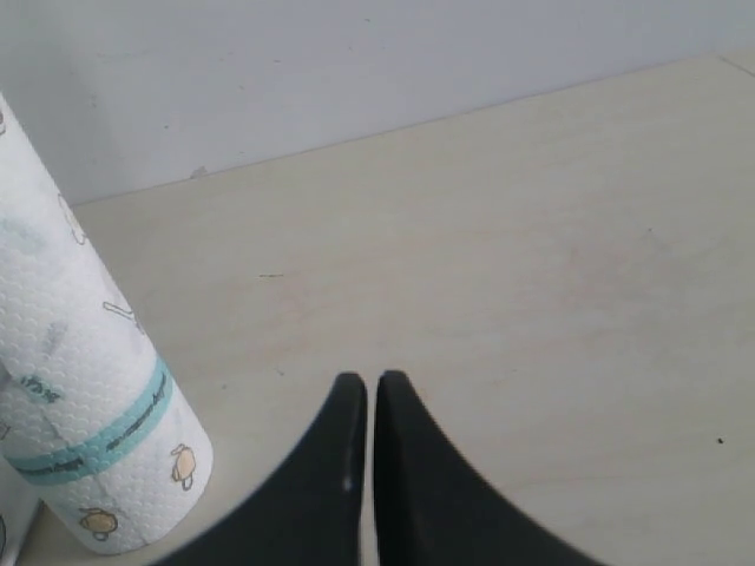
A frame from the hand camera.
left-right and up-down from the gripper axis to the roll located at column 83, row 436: 13.0 cm to the left, then 9.7 cm down
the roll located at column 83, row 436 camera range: 26.6 cm
